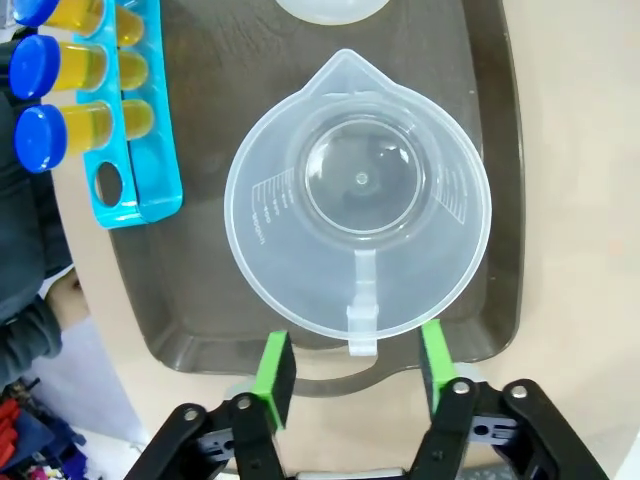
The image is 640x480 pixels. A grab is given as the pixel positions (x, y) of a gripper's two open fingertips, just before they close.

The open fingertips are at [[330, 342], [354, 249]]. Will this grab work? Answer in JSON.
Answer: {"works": true}

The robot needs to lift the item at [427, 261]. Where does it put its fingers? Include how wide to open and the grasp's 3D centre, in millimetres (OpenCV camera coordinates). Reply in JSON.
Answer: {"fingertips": [[333, 212], [492, 142]], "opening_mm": 73, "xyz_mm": [37, -28, 142]}

